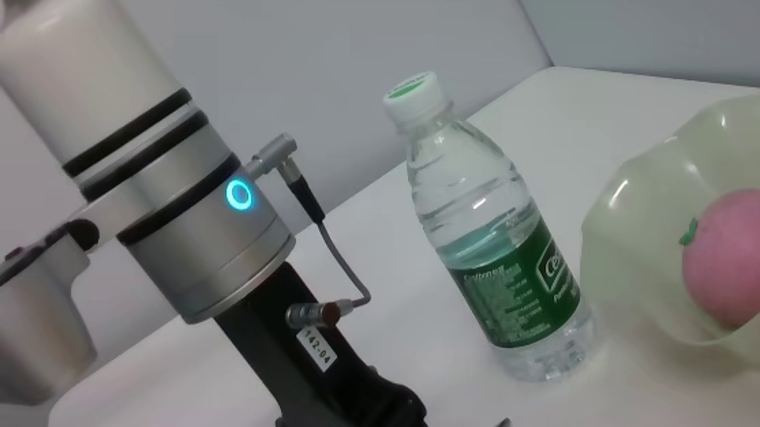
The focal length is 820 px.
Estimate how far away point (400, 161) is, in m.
0.901
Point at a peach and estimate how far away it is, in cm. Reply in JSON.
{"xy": [751, 253], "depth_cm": 39.0}
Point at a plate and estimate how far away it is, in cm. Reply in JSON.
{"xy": [641, 183], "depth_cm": 50.4}
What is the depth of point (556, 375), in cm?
45.3
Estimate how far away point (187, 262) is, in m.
0.365
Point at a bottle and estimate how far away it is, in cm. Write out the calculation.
Pixel: (491, 243)
Edge pixels: (407, 80), (562, 374)
Size in pixels = √((562 − 407)² + (374 − 80)²) = 332 px
Physical size ≈ 18.2 cm
Distance from the camera = focal length × physical size / size in pixels = 820 × 18.2 / 332 = 45.0 cm
